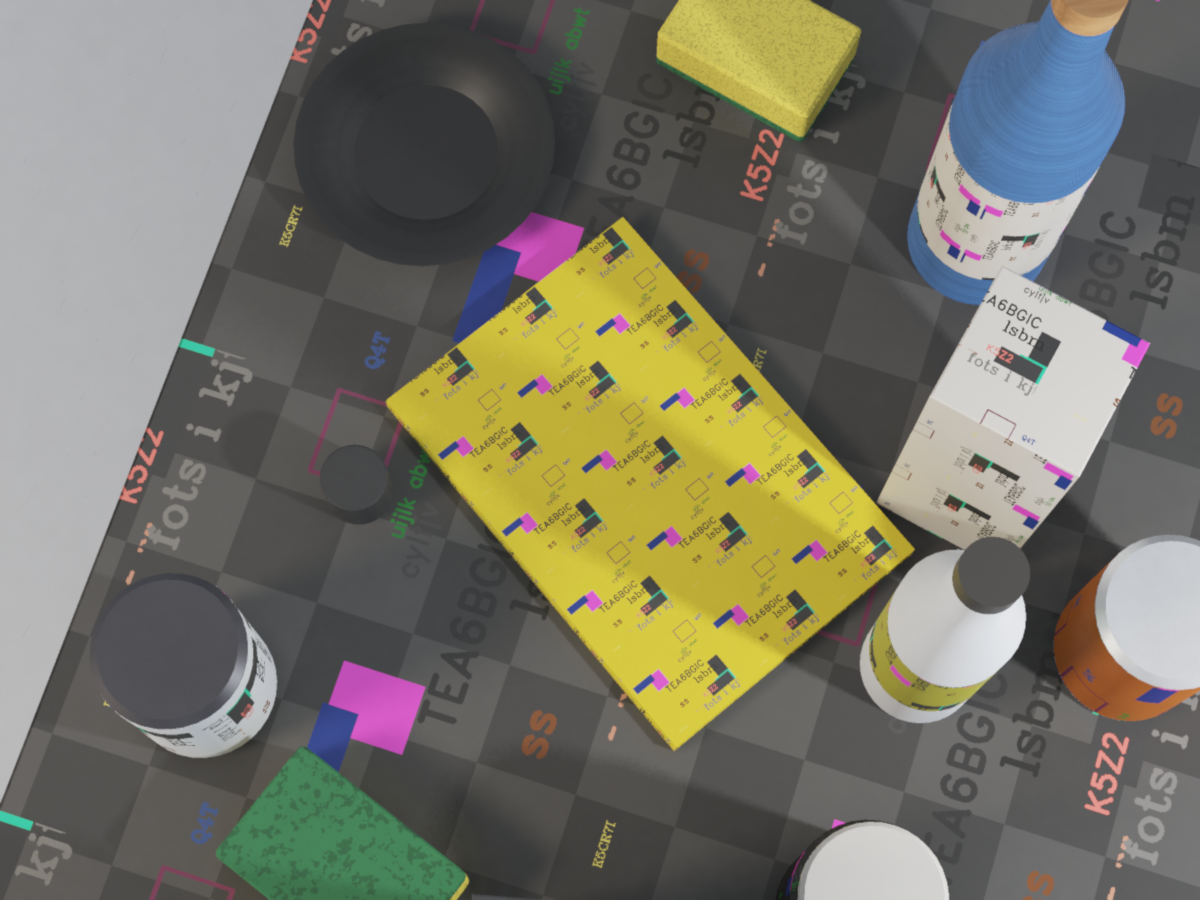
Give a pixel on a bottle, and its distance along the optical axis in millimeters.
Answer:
[946,630], 1011 millimeters

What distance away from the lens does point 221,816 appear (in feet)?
3.804

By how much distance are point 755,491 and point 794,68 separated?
22.9cm

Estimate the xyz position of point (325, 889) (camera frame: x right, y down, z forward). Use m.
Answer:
(-0.133, 0.214, 1.116)

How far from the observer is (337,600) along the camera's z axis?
1188 millimetres

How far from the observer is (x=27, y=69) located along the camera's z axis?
208.0 centimetres

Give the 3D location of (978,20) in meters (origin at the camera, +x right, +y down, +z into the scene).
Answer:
(0.210, -0.238, 1.274)

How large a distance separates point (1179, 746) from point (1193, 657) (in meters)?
0.115

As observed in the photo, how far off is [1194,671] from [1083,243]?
27.5 cm

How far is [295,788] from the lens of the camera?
3.703 feet

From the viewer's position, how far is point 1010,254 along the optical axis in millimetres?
1154

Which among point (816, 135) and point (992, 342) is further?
point (816, 135)

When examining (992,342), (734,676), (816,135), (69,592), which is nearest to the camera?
(992,342)

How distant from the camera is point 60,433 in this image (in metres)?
1.992

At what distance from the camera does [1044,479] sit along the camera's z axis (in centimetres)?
102.9

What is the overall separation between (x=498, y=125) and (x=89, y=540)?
0.851 metres

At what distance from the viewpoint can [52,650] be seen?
1943mm

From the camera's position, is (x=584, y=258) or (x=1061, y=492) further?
(x=584, y=258)
